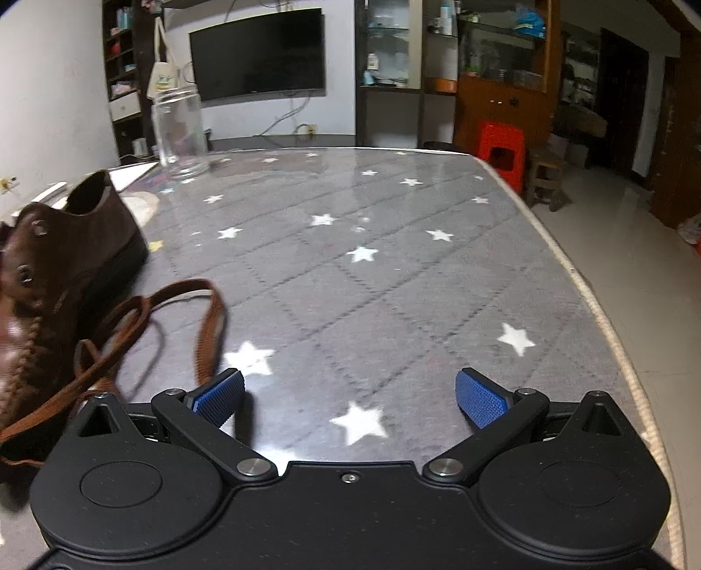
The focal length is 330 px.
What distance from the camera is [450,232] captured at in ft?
0.903

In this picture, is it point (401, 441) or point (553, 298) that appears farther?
point (553, 298)

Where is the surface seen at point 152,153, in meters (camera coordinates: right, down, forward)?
(-1.559, -1.078, 2.049)

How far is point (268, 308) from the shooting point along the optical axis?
0.651 feet

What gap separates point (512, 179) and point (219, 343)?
6.845 feet

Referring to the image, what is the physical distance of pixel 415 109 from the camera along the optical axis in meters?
1.928

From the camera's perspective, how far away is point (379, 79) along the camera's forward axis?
1.628 m

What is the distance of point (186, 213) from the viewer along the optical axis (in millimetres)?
321

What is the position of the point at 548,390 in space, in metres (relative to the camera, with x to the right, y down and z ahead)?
(0.104, 0.053, 0.144)

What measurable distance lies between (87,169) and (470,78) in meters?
2.848

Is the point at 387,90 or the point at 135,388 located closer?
the point at 135,388

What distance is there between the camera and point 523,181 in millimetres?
1858

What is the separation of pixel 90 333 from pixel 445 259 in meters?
0.268

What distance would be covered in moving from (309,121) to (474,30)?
1.407 m

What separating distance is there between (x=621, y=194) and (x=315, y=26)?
340.8 centimetres

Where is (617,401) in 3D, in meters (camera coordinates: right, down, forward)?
(0.150, 0.063, 0.130)

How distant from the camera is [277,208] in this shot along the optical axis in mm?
317

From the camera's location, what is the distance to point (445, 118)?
75.67 inches

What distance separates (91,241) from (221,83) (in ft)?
8.153

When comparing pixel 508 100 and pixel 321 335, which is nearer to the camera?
pixel 321 335

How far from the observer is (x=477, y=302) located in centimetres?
20.2

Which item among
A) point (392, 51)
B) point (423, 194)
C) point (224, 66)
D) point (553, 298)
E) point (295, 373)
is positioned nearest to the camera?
point (295, 373)

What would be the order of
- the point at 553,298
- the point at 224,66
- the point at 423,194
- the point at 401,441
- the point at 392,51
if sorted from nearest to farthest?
the point at 401,441 < the point at 553,298 < the point at 423,194 < the point at 392,51 < the point at 224,66
